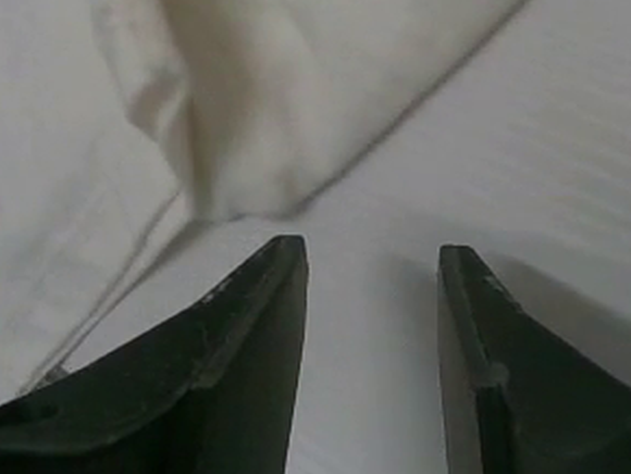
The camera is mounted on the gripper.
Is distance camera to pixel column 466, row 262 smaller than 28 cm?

yes

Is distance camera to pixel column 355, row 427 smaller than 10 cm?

no

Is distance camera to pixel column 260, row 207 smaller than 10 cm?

no

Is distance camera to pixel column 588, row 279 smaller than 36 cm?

yes

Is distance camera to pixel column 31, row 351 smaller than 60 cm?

yes

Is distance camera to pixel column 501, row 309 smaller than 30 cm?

yes

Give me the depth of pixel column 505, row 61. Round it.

15 cm

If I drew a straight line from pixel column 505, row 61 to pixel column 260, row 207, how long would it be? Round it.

8 cm

